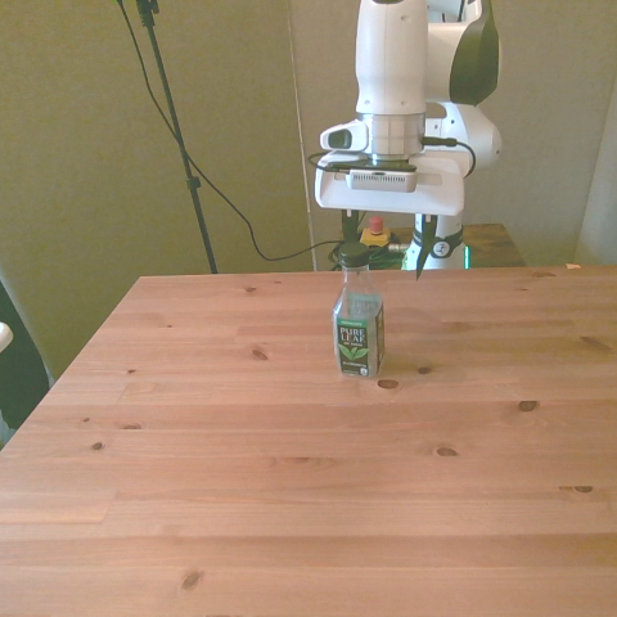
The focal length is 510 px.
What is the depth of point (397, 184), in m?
0.656
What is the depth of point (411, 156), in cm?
63.6
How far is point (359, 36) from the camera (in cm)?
57.9
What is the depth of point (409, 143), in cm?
61.7
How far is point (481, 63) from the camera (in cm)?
62.2
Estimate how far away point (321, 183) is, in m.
0.678
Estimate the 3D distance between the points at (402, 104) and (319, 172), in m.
0.142
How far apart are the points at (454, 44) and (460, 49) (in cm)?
1.1
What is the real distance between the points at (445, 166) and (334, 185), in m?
0.148
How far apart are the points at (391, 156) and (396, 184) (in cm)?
4.0
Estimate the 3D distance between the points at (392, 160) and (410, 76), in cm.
9.8
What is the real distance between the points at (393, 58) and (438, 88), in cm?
10.5
